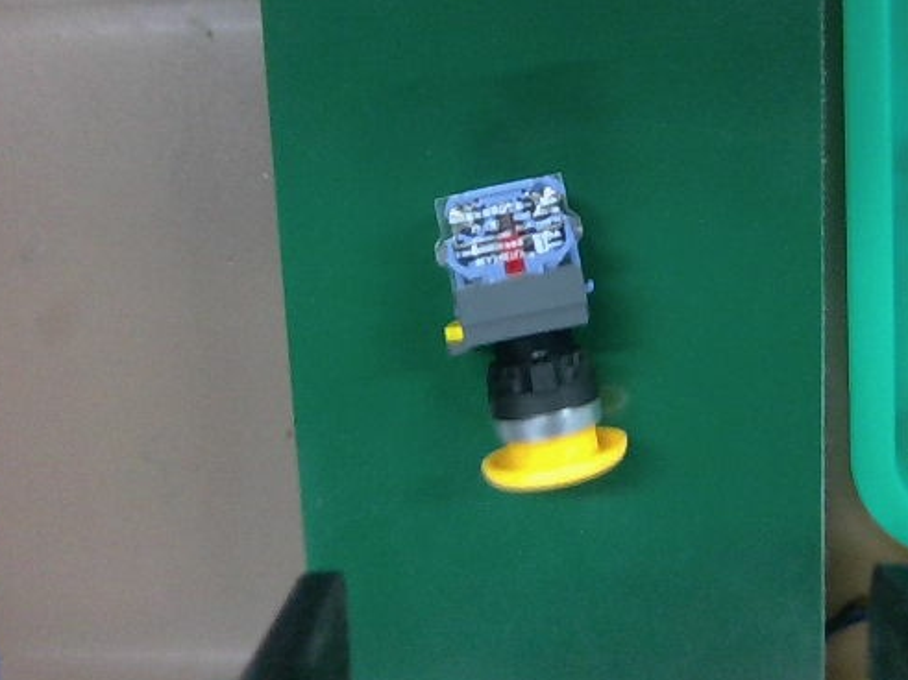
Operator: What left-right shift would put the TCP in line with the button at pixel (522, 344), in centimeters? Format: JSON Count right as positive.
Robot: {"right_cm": -1.7}
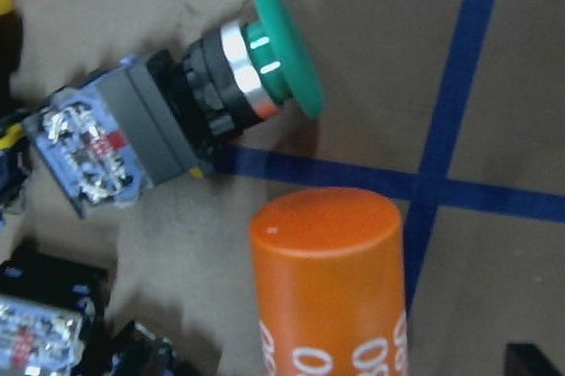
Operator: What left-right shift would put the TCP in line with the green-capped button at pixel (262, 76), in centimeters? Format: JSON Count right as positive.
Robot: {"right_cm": -1.9}
